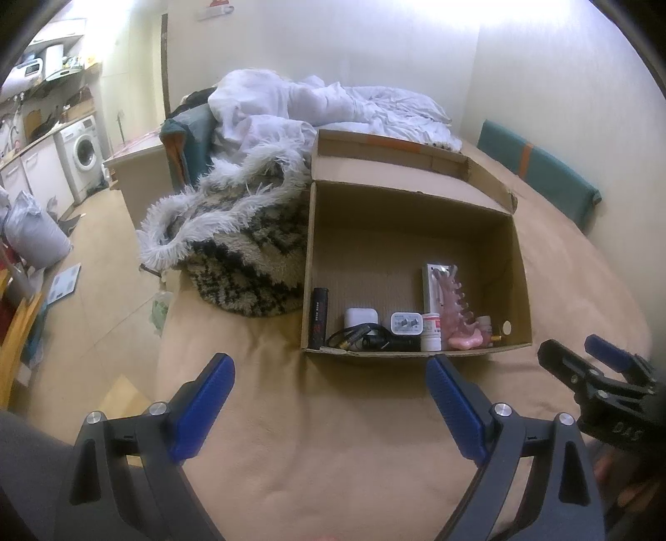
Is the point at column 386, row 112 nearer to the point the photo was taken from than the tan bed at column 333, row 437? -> no
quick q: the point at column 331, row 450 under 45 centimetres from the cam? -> yes
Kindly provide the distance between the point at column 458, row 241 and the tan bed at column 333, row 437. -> The distance from the point at column 458, row 241 to the tan bed at column 333, row 437 is 32.6 centimetres.
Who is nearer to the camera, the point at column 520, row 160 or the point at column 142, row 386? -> Looking at the point at column 520, row 160 and the point at column 142, row 386, the camera sits closer to the point at column 142, row 386.
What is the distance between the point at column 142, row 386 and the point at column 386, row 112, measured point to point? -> Measured in 3D, the distance from the point at column 142, row 386 to the point at column 386, row 112 is 152.6 centimetres.
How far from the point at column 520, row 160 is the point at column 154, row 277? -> A string stretched from the point at column 154, row 277 to the point at column 520, row 160 would measure 190.9 centimetres.
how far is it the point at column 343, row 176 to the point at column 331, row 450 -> Taking depth into account, the point at column 343, row 176 and the point at column 331, row 450 are 30.3 centimetres apart.
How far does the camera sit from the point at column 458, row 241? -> The point at column 458, row 241 appears at a camera distance of 36.4 centimetres.
